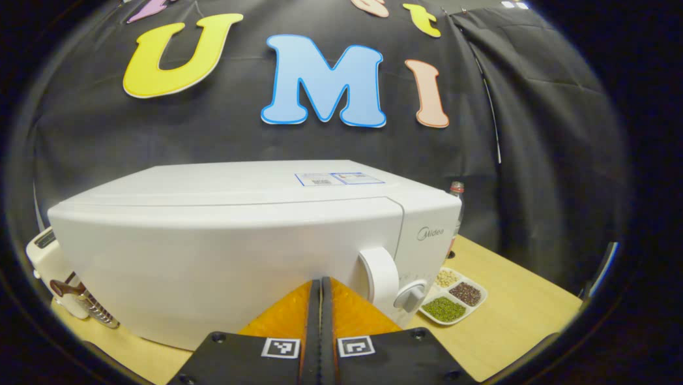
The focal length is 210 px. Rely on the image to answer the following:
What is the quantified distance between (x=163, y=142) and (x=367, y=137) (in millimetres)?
553

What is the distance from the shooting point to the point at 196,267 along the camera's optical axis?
10.8cm

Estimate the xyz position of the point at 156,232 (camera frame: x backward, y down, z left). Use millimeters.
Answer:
(-92, 31, 117)

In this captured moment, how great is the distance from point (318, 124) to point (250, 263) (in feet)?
1.56

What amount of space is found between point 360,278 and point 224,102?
0.51m

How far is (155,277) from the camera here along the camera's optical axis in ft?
0.32

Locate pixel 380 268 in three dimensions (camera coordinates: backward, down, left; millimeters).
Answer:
(-139, 61, -29)

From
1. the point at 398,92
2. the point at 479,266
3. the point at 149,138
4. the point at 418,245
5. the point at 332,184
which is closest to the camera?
the point at 418,245

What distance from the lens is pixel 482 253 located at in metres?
0.51

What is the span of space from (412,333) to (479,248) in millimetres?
650

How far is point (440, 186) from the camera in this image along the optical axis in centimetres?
71.6

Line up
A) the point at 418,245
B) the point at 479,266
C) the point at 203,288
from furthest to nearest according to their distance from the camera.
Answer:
1. the point at 479,266
2. the point at 418,245
3. the point at 203,288

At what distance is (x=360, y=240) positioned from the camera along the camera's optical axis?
0.480ft

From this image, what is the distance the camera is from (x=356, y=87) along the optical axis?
53.9 centimetres

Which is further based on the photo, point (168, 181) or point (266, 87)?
point (266, 87)

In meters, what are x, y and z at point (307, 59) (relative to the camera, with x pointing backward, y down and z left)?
(-0.462, -0.419, 0.080)

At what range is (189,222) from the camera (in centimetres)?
10.2

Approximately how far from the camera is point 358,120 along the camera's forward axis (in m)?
0.56

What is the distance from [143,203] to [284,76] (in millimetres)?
495

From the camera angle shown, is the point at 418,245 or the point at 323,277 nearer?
the point at 323,277

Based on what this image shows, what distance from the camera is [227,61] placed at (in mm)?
375

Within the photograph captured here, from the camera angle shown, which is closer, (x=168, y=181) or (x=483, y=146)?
(x=168, y=181)

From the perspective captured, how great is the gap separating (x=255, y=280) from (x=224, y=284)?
2.4 cm
